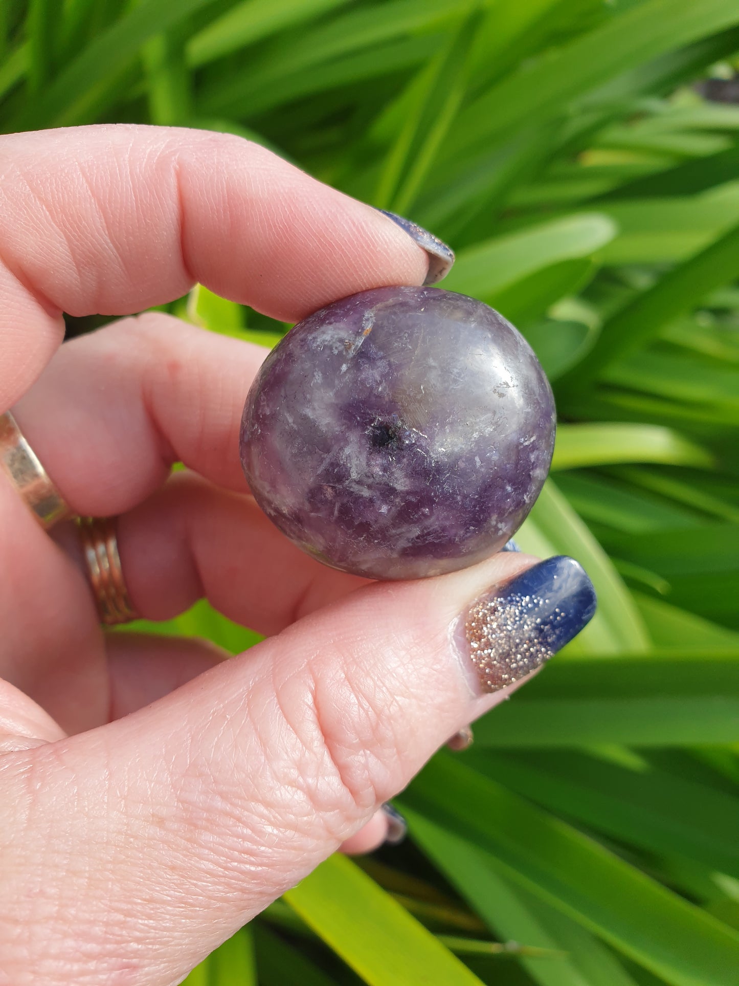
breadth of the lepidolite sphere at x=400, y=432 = 3 cm
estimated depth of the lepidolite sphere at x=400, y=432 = 11 cm
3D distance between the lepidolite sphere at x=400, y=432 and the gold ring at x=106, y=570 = 6 cm
